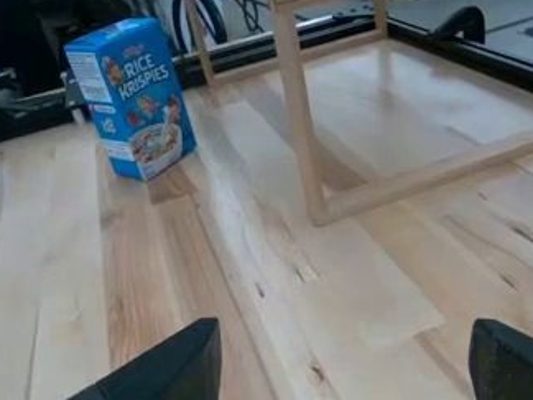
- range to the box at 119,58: 435 mm
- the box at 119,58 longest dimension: 127 mm
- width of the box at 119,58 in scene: 81 mm
